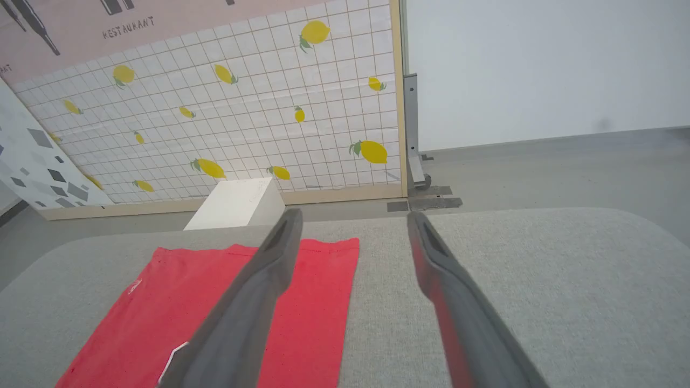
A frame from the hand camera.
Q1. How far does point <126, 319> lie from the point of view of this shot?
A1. Roughly 32.3 centimeters from the viewpoint.

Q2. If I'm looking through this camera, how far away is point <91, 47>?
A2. 70.8 centimeters, roughly.

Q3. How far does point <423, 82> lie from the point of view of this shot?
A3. 87.0 centimeters or so.

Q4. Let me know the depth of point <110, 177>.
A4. Roughly 102.9 centimeters from the viewpoint.

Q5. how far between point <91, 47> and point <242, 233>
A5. 77.6 centimeters or so.

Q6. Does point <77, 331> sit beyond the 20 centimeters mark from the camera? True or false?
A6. true

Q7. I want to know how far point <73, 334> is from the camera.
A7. 31.9 centimeters or so.

